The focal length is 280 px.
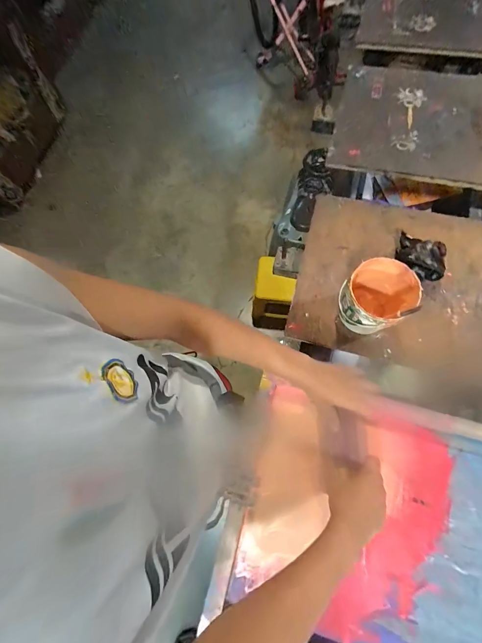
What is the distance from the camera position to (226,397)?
21.38 inches

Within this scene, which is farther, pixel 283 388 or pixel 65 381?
pixel 283 388

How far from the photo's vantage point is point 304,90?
7.335ft

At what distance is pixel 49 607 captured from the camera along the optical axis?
16.9 centimetres

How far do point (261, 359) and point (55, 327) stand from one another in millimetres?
300

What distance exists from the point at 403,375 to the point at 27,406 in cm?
64.6

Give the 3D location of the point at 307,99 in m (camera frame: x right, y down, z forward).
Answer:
(0.537, -1.779, 2.255)

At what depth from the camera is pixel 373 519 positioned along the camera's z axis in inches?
15.98

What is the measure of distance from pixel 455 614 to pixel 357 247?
2.265 feet

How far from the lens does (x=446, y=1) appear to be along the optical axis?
1.07m

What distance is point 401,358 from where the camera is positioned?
0.61 metres

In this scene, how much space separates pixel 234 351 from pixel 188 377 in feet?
0.30

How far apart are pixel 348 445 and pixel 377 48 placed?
4.268 ft

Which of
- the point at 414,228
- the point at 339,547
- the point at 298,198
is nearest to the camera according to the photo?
the point at 339,547

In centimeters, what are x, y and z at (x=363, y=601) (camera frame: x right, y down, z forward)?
(20.8, 47.7, 47.8)

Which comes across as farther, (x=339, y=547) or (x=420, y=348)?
(x=420, y=348)

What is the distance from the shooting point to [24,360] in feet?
0.63

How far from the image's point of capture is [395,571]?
491 millimetres

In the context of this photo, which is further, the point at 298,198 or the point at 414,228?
the point at 298,198

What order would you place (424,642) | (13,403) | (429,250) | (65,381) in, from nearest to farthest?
(13,403)
(65,381)
(424,642)
(429,250)

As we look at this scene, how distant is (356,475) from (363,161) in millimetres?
791

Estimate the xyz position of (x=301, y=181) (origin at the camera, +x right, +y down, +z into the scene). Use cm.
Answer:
(34.6, -80.1, 160.8)

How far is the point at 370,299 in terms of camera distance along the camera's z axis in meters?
0.64
